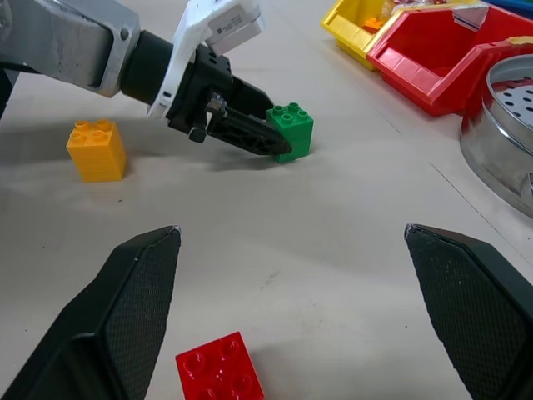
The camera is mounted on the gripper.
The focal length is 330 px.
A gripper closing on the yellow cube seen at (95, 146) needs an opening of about 40 millimetres.
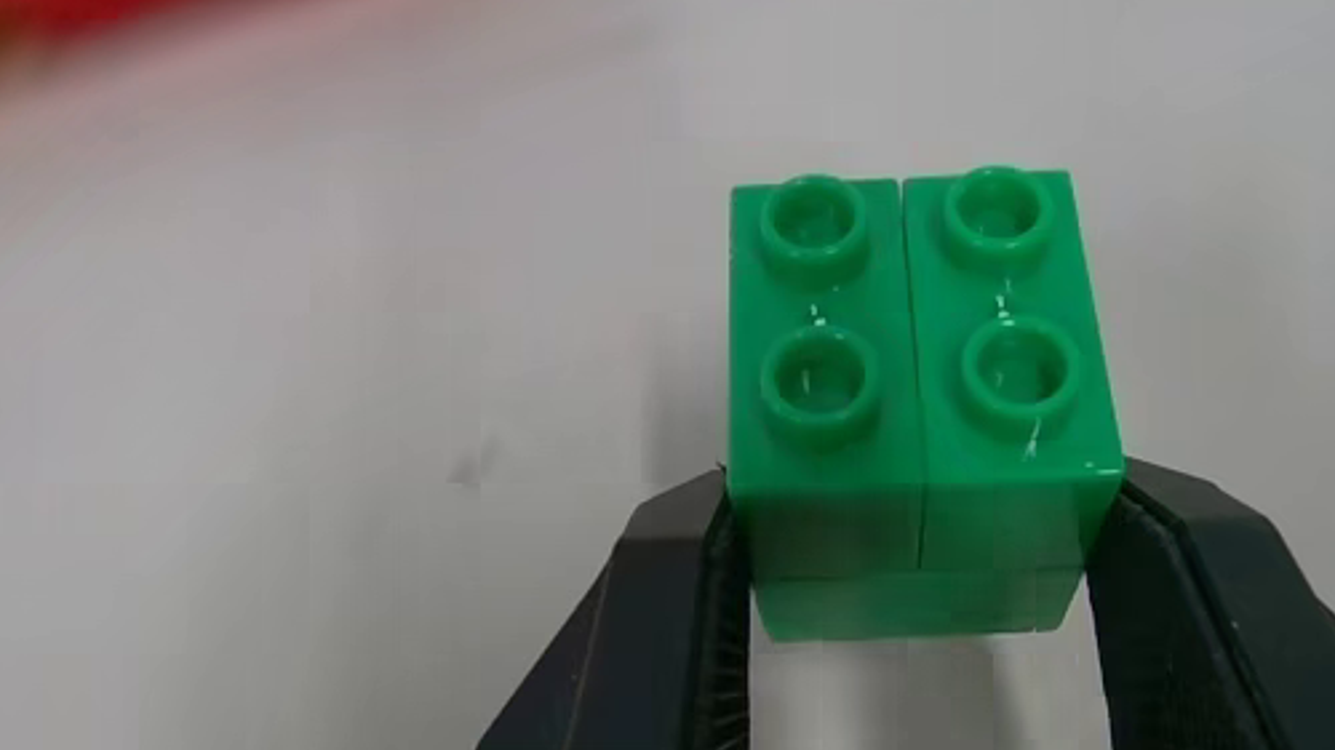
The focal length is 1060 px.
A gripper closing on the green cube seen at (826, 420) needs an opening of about 16 millimetres.
